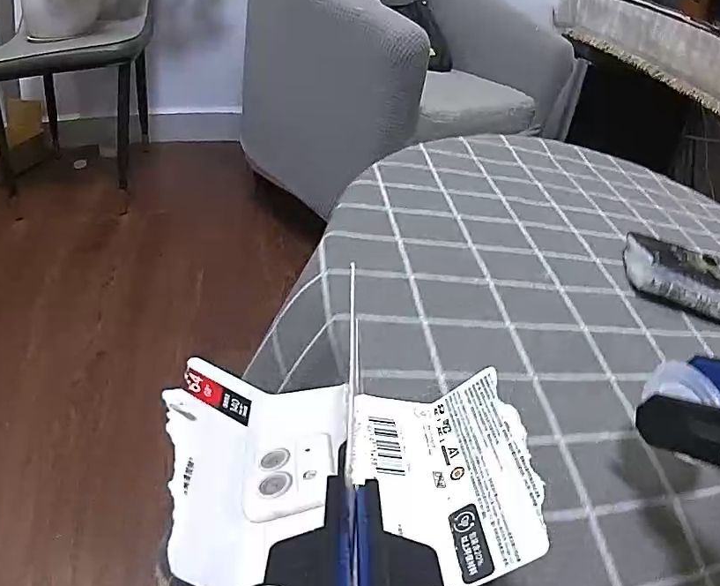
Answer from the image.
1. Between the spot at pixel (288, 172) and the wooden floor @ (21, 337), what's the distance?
The Euclidean distance from the spot at pixel (288, 172) to the wooden floor @ (21, 337) measures 657 millimetres.
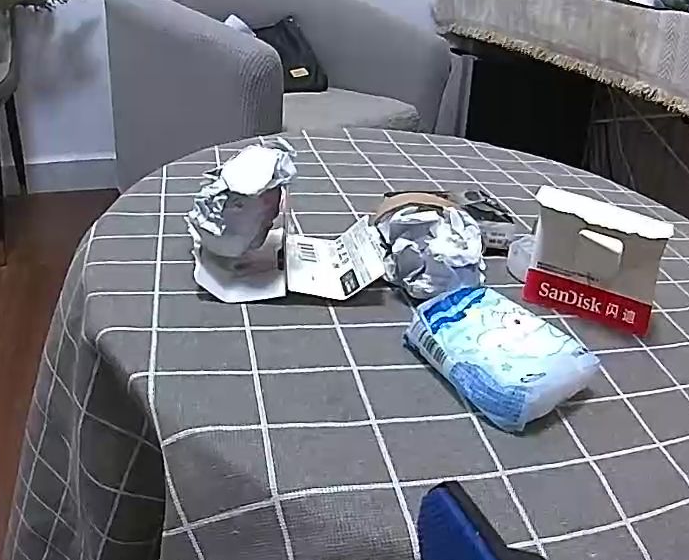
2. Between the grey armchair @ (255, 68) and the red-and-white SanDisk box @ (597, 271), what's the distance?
The Euclidean distance from the grey armchair @ (255, 68) to the red-and-white SanDisk box @ (597, 271) measures 775 millimetres.
